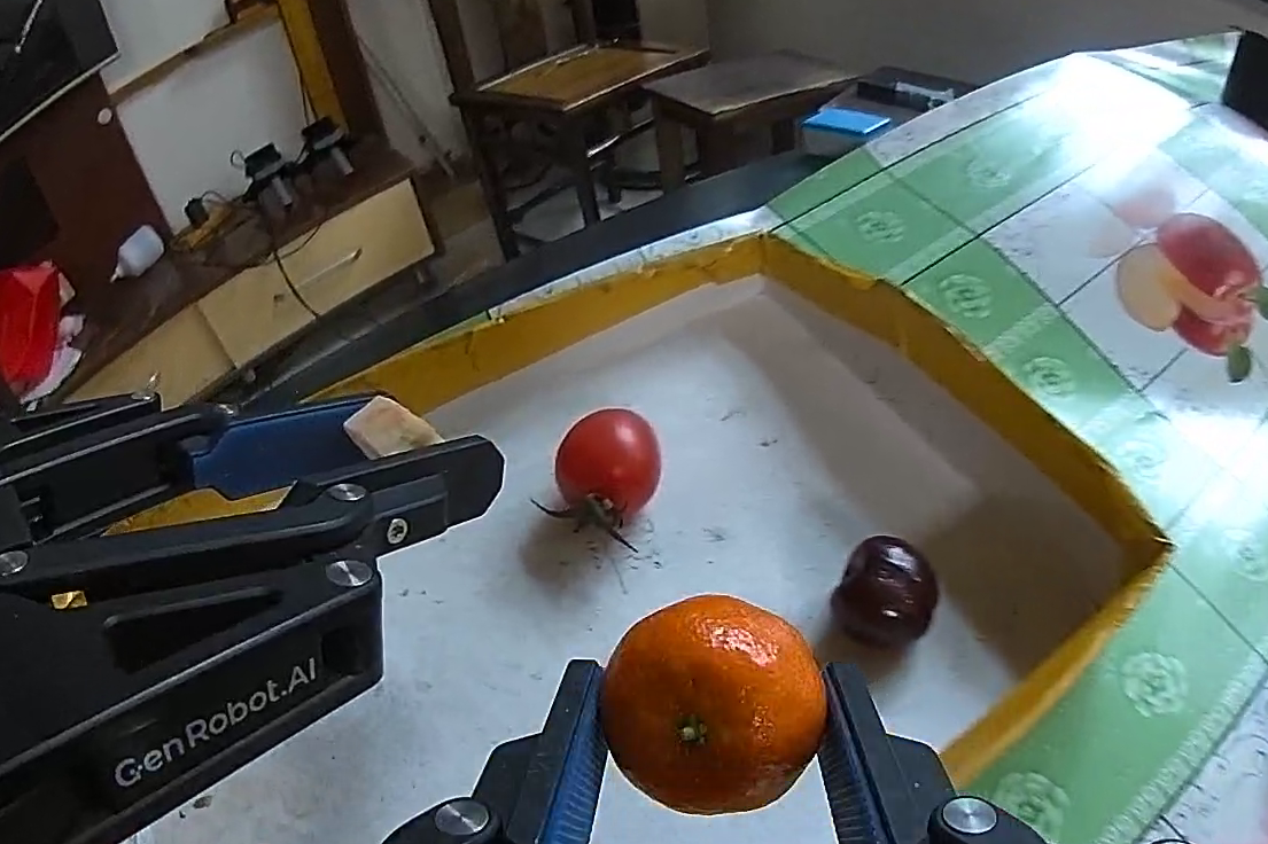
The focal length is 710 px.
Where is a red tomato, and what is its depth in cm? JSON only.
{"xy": [607, 462], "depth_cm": 19.9}
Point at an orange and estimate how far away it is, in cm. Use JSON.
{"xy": [715, 695], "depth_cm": 9.9}
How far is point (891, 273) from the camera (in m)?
0.27
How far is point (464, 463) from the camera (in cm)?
14.9
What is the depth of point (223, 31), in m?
1.15
